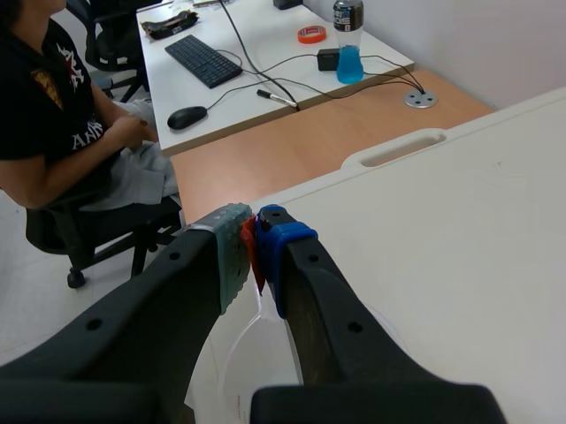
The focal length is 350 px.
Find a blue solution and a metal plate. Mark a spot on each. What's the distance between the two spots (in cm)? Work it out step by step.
Blue solution: at (350, 70), depth ≈ 85.8 cm
Metal plate: at (417, 101), depth ≈ 78.6 cm
Gap in the image plane ≈ 17.2 cm
Depth gap = 85.8 - 78.6 = 7.2 cm
Straight-line distance = √(gap in the image plane² + depth gap²) = √(17.2² + 7.2²) = 18.6 cm
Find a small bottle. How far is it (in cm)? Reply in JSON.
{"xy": [350, 49], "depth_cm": 82.9}
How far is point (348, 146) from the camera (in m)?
0.724
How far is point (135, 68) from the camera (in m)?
2.110
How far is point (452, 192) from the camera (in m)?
0.333
